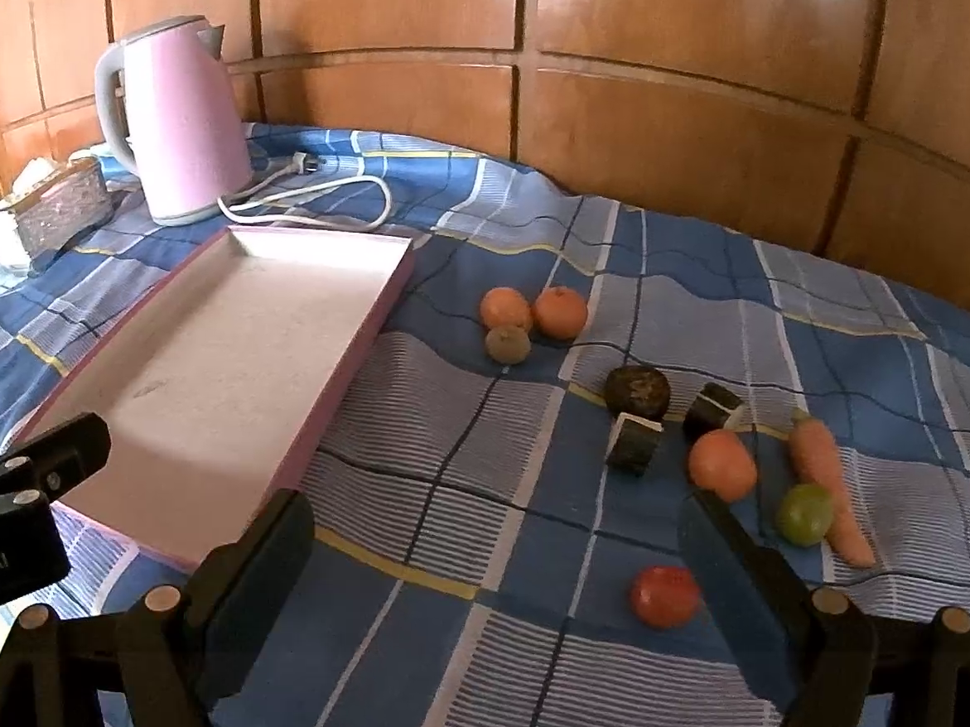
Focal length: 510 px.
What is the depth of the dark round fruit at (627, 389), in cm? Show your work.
Real size ≈ 4.2 cm
Edge pixels: (604, 386), (670, 396)
Size in pixels = √((670 − 604)² + (396 − 386)²) = 67 px
Depth = focal length × real size ÷ size in pixels = 510 × 4.2 ÷ 67 = 32.0 cm
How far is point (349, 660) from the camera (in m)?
0.179
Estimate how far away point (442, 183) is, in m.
0.576
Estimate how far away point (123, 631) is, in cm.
5.4
